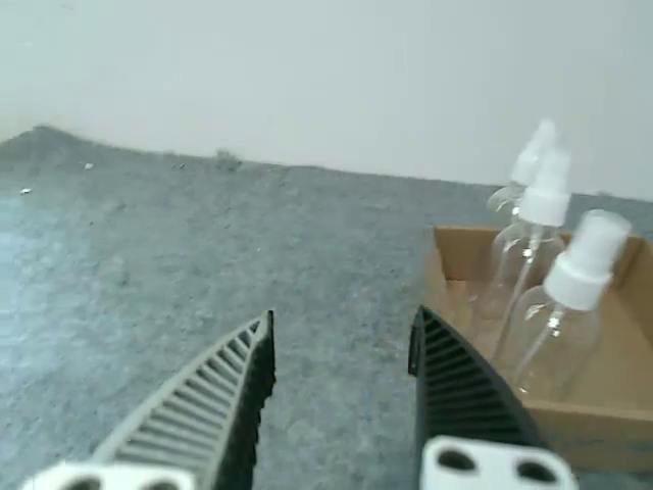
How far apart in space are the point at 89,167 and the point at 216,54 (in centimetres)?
19.4

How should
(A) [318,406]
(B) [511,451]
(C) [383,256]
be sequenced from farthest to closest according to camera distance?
1. (C) [383,256]
2. (A) [318,406]
3. (B) [511,451]

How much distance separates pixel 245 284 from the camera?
0.377 m

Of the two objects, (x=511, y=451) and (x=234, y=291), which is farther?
(x=234, y=291)

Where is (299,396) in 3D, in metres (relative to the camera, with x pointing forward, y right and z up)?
(0.292, -0.016, -0.094)

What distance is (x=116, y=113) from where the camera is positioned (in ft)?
1.946

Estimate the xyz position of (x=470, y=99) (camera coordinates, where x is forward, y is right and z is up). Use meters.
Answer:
(0.518, 0.164, 0.167)

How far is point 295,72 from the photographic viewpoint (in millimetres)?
530

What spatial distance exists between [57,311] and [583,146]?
552 mm

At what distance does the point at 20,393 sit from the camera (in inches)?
11.22

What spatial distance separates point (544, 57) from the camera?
0.475m

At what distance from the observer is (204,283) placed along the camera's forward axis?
375mm

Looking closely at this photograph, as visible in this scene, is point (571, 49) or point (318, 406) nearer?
point (318, 406)

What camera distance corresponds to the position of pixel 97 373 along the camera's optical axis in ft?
0.986

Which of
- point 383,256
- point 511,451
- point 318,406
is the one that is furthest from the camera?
point 383,256

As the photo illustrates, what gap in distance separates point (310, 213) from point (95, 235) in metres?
0.202

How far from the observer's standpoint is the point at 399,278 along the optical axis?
1.298 feet

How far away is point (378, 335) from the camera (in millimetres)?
338

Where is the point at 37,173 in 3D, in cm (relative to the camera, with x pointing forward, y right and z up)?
(50.4, -31.4, 8.2)

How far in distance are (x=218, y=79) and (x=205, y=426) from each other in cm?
52.3

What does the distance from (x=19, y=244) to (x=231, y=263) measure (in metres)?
0.185

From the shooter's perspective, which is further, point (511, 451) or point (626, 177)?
point (626, 177)

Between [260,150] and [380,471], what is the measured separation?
43.8cm
